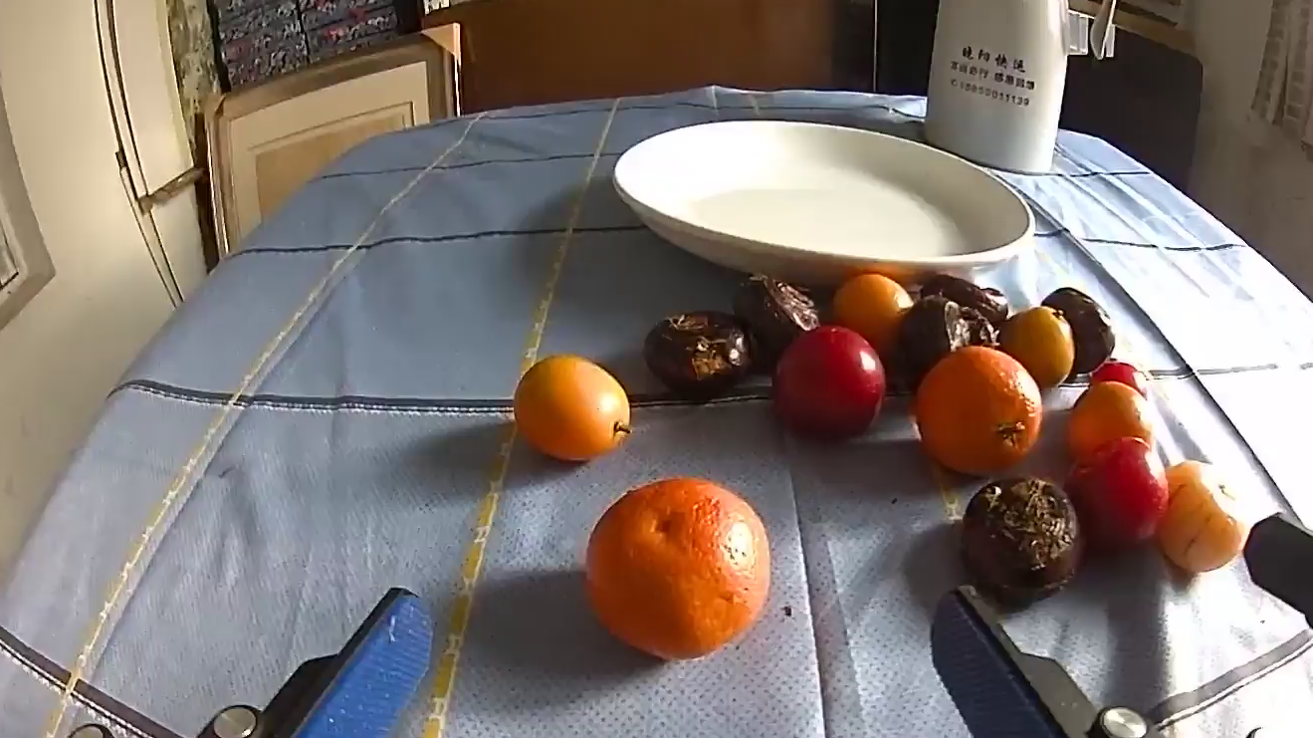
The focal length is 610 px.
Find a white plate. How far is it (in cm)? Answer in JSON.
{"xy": [800, 202], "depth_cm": 38.5}
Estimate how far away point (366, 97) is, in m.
1.02
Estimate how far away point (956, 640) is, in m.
0.10
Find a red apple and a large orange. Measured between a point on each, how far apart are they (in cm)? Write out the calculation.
Red apple: at (828, 382), depth ≈ 20.6 cm
Large orange: at (679, 558), depth ≈ 13.8 cm
Offset across the image ≈ 6.8 cm
Depth offset = 20.6 − 13.8 = 6.8 cm
Total distance = √(offset across the image² + depth offset²) = √(6.8² + 6.8²) = 9.6 cm
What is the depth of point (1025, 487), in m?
0.17
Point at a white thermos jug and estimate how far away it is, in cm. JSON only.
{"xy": [999, 54], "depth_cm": 42.3}
